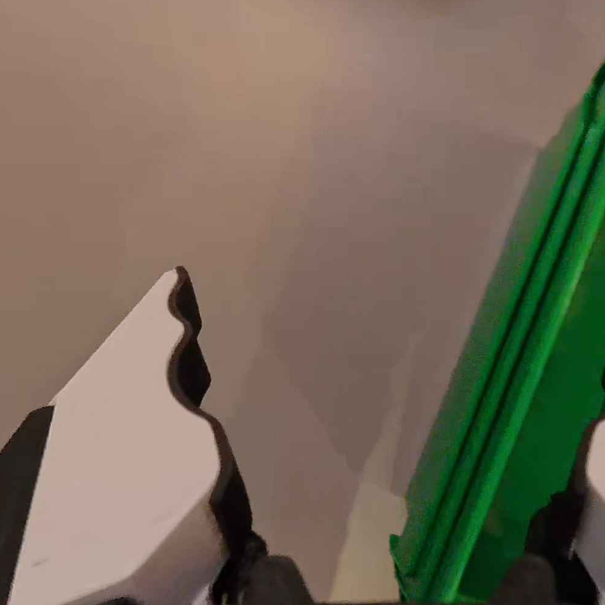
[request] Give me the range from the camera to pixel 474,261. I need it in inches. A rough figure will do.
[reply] 13 inches.
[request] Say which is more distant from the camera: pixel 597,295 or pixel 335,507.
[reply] Pixel 335,507.
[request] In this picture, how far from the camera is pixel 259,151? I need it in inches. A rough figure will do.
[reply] 14 inches.
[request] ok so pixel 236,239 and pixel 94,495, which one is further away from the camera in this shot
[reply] Pixel 236,239.
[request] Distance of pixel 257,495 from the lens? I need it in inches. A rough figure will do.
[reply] 14 inches.
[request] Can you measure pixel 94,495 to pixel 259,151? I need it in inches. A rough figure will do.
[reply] 12 inches.
